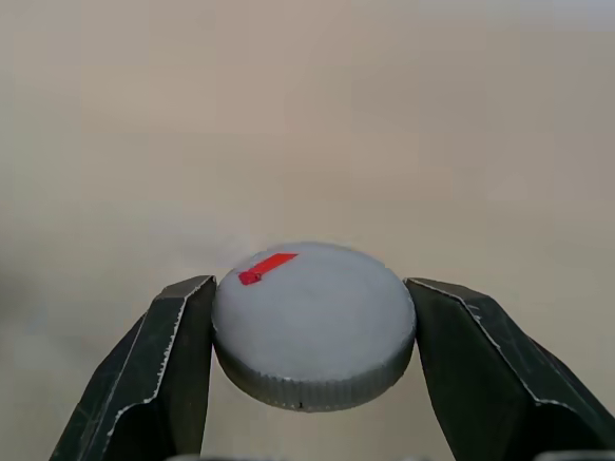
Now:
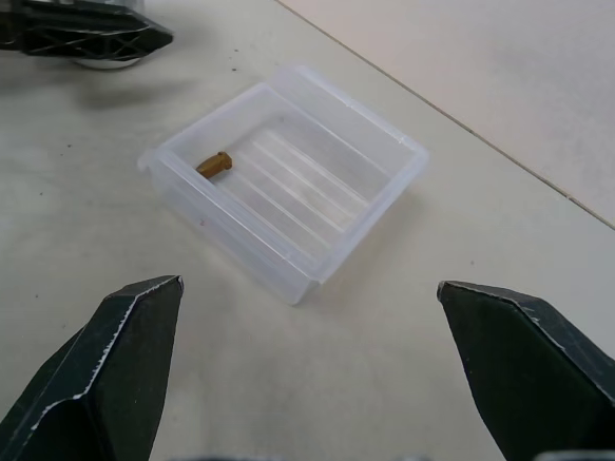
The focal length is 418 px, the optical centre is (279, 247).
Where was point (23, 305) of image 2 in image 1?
out of view
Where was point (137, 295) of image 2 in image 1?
on the gripper
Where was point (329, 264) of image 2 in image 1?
hidden
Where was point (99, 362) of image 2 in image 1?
on the gripper
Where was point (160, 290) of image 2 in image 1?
on the gripper
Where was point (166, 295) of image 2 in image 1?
on the gripper
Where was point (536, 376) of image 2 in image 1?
on the gripper
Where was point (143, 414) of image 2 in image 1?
on the gripper
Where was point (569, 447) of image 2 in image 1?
on the gripper
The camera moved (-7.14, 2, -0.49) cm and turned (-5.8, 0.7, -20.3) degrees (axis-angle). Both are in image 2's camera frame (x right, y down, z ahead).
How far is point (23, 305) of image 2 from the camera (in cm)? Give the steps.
Same point in image 1: out of view, so can't triangulate
Depth ≈ 19.3 cm
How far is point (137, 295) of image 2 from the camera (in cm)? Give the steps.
Same point in image 1: it moves with the camera, so can't triangulate
Depth ≈ 7.7 cm
